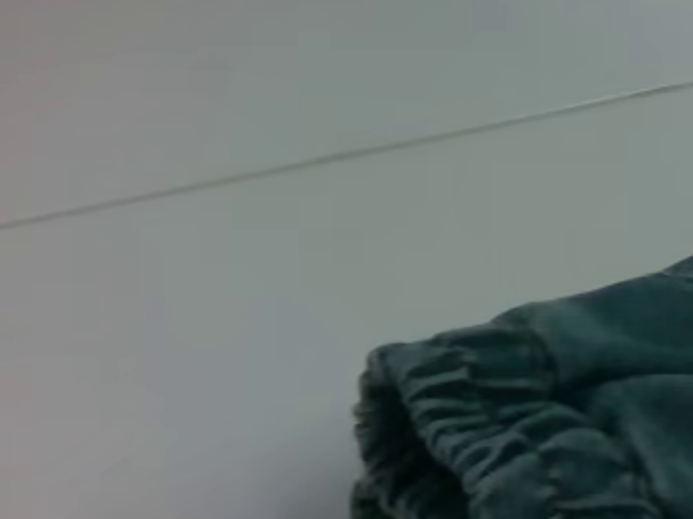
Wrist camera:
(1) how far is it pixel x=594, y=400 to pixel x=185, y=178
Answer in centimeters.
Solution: Roughly 22.3 cm
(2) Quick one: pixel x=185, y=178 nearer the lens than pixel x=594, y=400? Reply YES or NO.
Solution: NO
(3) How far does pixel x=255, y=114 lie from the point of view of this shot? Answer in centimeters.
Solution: Roughly 49.7 cm
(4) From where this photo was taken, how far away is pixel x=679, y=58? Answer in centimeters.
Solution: Roughly 55.7 cm
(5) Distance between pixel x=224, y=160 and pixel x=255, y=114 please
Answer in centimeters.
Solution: Roughly 4.2 cm
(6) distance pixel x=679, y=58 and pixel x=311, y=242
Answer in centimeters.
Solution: Roughly 23.3 cm
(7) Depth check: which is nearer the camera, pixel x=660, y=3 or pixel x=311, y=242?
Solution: Pixel x=311, y=242
